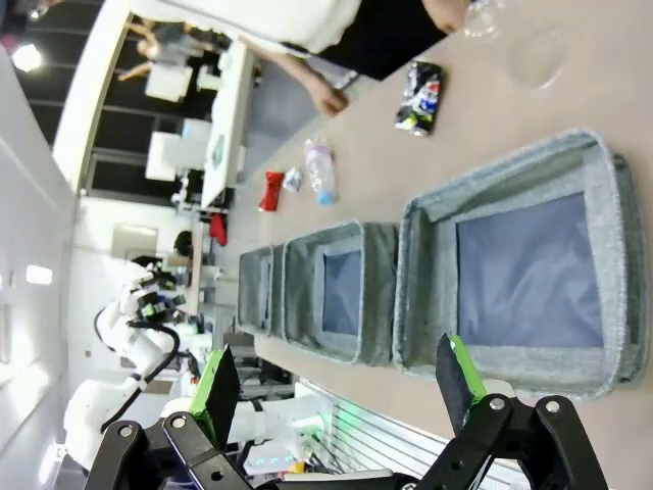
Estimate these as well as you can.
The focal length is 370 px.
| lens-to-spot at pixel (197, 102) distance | 216.2 in |
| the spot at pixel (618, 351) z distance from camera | 8.1 in |
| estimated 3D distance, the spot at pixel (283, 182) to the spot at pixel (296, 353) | 19.6 in |
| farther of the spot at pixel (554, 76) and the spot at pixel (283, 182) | The spot at pixel (283, 182) |
